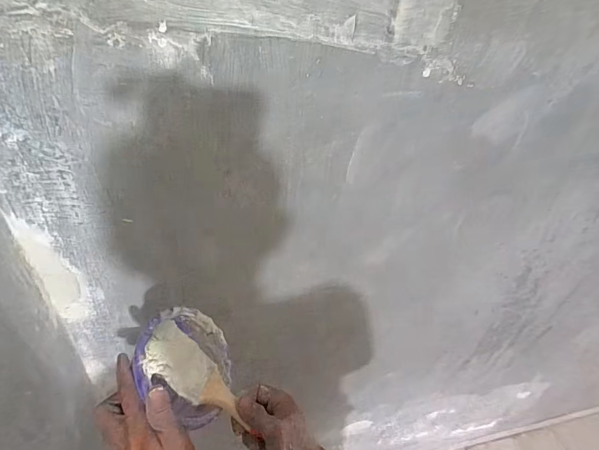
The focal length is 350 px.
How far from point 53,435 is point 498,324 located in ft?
2.772

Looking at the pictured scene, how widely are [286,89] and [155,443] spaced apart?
0.360 m

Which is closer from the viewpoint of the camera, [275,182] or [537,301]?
[275,182]

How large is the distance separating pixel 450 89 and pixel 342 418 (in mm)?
823

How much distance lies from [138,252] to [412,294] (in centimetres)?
48.5

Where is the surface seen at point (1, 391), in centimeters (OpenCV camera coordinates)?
(-29.3, 16.4, 34.5)

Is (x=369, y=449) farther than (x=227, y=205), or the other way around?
(x=369, y=449)

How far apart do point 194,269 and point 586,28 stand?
547 mm

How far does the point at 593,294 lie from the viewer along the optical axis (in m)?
0.822

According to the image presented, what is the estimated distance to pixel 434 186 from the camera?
1.611 ft

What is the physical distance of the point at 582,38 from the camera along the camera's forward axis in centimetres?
40.0

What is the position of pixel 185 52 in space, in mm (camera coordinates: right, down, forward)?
(-103, -156, 318)

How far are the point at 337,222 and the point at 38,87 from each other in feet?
1.160

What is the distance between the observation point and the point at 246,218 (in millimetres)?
446

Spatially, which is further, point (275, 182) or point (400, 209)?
point (400, 209)

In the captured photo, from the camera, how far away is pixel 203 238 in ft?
1.476

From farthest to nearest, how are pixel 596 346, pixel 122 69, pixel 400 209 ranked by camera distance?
pixel 596 346
pixel 400 209
pixel 122 69

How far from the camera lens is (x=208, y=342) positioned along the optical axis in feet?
1.482

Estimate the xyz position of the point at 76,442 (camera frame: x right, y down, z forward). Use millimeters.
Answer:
(-314, 306, 495)

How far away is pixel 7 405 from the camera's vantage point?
0.354 meters

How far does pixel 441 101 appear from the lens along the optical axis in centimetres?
40.9

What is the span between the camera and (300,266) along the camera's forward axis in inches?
20.45

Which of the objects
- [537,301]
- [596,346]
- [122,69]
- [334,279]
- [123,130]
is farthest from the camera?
[596,346]
